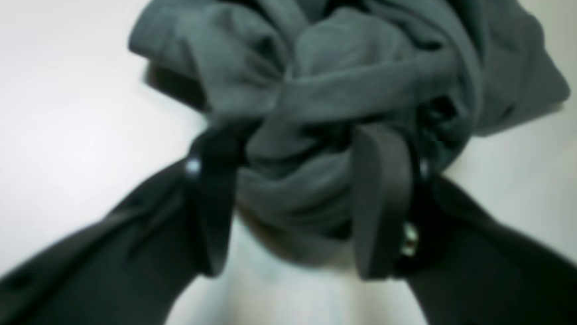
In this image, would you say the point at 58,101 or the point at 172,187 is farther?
the point at 58,101

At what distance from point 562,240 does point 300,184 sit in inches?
7.49

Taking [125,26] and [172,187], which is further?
[125,26]

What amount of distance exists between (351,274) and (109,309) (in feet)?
0.40

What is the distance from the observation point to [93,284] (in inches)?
2.40

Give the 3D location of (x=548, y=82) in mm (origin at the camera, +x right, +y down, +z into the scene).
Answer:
(170, -52, 230)

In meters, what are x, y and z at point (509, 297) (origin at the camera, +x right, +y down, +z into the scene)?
(0.038, 0.023, 0.059)

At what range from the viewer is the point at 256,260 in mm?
157

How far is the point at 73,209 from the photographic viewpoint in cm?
14.6

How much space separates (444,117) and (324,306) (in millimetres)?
94

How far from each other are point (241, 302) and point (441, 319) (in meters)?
0.09

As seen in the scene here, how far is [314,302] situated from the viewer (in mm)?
157

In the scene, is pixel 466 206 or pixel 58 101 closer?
pixel 466 206

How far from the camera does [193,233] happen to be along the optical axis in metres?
0.09

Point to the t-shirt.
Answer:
(332, 61)

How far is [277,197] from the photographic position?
0.13m

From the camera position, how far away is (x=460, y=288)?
0.07 m

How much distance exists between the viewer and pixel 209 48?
12.9cm
